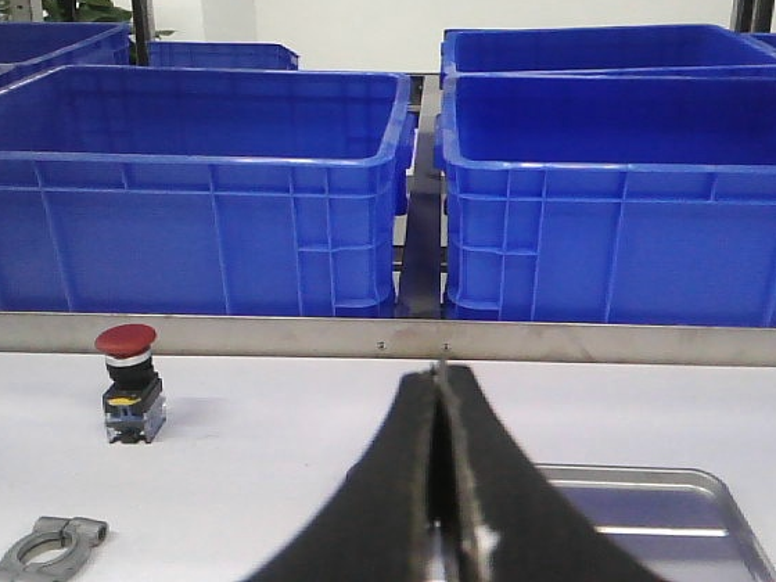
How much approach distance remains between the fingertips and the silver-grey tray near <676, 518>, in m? 0.221
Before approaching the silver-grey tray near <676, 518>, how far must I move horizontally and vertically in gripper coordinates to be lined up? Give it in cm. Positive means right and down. [+14.2, +22.6]
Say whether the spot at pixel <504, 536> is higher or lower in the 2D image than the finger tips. lower
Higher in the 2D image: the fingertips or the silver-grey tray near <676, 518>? the fingertips
